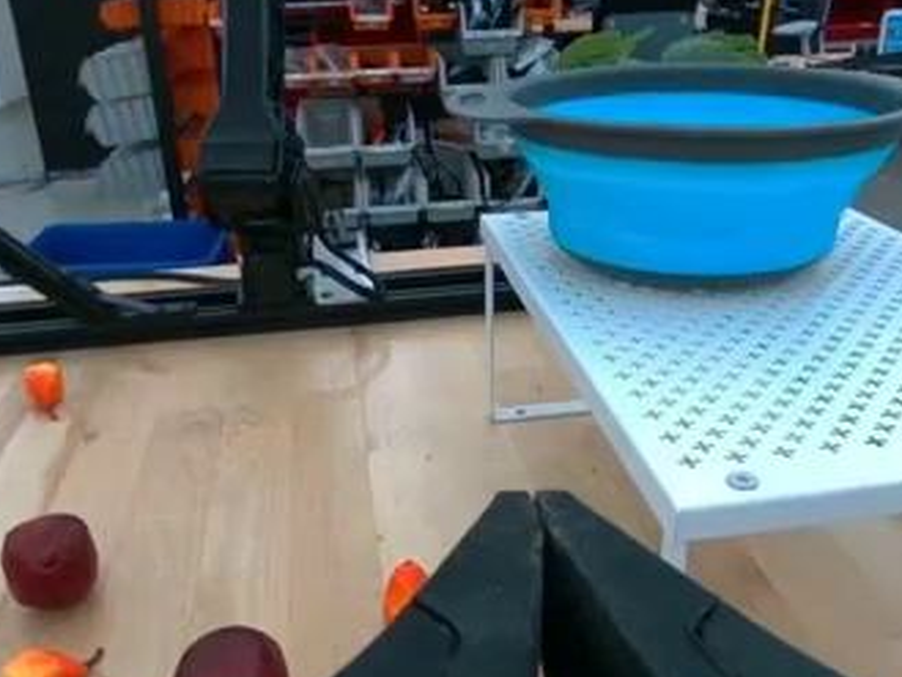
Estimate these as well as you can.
[request] Suppose the blue colander stays put and the fruit at (50, 549) is blown away from it. Would the fruit at (50, 549) drift to the right in the photo?
A) yes B) no
[reply] B)
[request] Hauling the blue colander over to the fruit at (50, 549), which side of the blue colander is the leading side, right or left?
A) right B) left
[reply] B)
